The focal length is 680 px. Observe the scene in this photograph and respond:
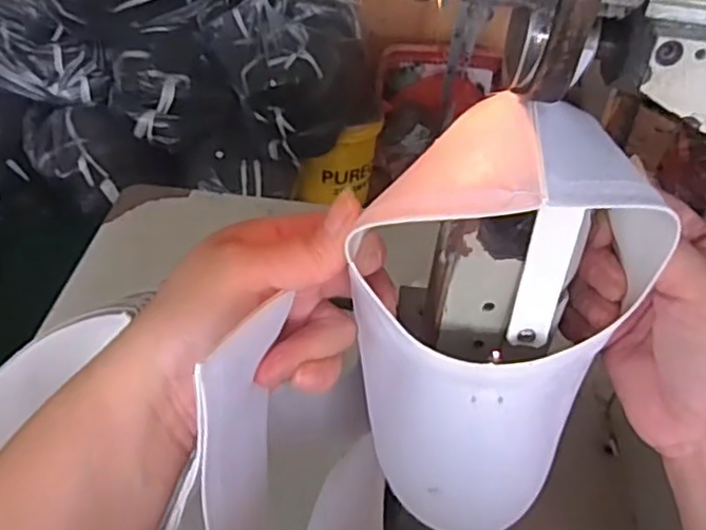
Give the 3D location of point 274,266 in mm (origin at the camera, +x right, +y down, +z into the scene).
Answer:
(-30, 1, 261)

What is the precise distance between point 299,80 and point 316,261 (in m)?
1.352

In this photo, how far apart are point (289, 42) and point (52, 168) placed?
0.636 metres

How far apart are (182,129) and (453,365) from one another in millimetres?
1513

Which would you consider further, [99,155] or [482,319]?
[99,155]

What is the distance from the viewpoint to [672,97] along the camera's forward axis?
0.221 m

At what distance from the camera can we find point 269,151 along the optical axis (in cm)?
167.5

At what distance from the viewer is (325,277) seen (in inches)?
10.65

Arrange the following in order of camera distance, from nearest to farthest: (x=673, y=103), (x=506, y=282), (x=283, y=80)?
(x=673, y=103), (x=506, y=282), (x=283, y=80)

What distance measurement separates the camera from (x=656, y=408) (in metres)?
0.281

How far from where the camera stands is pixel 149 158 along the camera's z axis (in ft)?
5.466

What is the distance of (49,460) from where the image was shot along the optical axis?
239 mm

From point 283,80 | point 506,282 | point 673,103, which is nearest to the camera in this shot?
point 673,103

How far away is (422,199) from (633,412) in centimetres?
14.3

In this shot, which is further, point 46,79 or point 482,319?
point 46,79

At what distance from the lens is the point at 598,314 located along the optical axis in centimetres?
27.8

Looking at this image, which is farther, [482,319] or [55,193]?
[55,193]

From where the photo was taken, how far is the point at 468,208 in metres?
0.224

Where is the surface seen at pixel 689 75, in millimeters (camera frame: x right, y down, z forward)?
(108, -61, 215)

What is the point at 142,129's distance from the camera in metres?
1.649

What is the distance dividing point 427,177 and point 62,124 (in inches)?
62.93

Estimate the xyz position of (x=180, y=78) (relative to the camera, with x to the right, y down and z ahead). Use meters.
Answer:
(-0.406, -0.441, 1.621)

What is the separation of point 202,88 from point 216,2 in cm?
19.7
